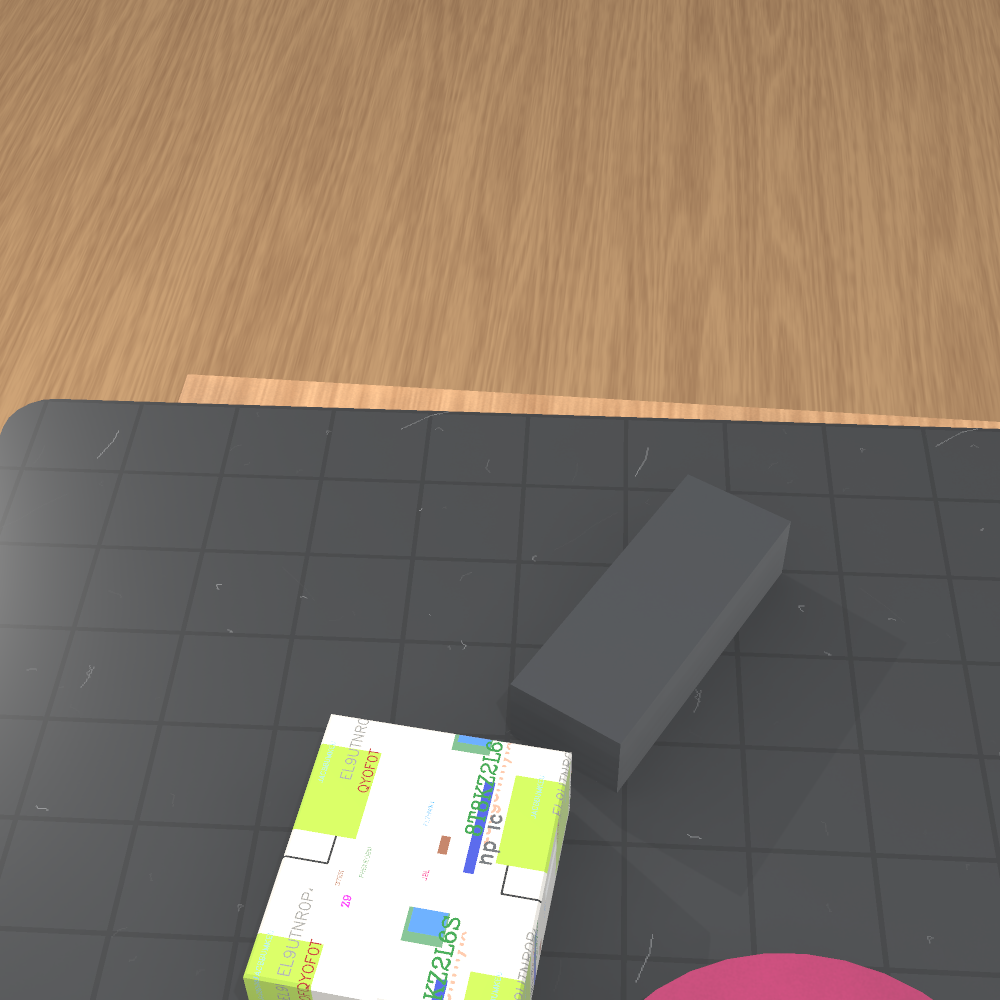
farther target (the spot at (676, 595), the spot at (501, 994)):
the spot at (676, 595)
nearer to lens (the block at (648, 631) / the spot at (411, 466)):
the block at (648, 631)
camera range to the spot at (365, 992):
40cm
the spot at (378, 896) z distance from camera:
42cm
the spot at (424, 299) camera range:
175cm
depth reading for the spot at (570, 262):
179cm
